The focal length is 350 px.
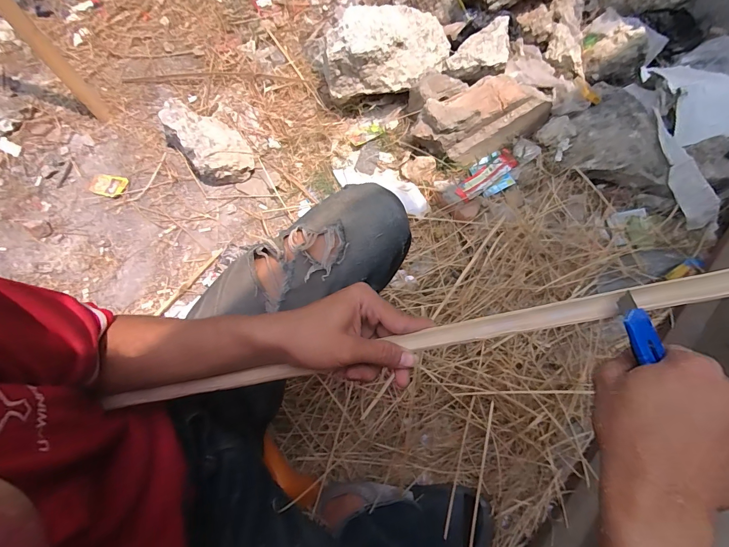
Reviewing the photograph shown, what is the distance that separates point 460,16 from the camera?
1.124m

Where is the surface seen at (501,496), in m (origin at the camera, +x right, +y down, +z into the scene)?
(0.261, 0.425, 0.675)

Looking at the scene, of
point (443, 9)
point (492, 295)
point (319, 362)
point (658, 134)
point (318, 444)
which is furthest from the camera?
point (443, 9)

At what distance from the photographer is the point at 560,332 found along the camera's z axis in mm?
805

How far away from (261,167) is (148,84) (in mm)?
499

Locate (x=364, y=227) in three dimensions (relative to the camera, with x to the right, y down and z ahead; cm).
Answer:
(0.0, -5.1, 38.7)

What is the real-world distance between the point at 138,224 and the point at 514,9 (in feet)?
4.230

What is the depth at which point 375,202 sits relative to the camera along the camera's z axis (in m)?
0.396

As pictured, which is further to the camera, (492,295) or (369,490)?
(492,295)

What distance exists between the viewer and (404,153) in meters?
1.011

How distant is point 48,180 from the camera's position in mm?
1026

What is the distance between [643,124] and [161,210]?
134.5 cm

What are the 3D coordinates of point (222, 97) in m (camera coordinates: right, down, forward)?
(-0.452, -0.561, 1.130)

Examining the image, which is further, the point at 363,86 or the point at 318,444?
the point at 363,86

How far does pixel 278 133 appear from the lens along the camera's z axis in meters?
1.123

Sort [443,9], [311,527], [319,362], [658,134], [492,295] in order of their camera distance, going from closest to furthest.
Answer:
[319,362], [311,527], [492,295], [658,134], [443,9]

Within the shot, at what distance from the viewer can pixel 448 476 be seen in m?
0.709

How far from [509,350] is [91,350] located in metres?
0.751

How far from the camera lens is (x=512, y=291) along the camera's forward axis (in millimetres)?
833

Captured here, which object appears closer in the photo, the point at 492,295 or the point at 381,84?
the point at 492,295

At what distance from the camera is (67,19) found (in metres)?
1.212

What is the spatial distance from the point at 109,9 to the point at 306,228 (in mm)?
1450

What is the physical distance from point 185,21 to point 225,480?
4.844ft
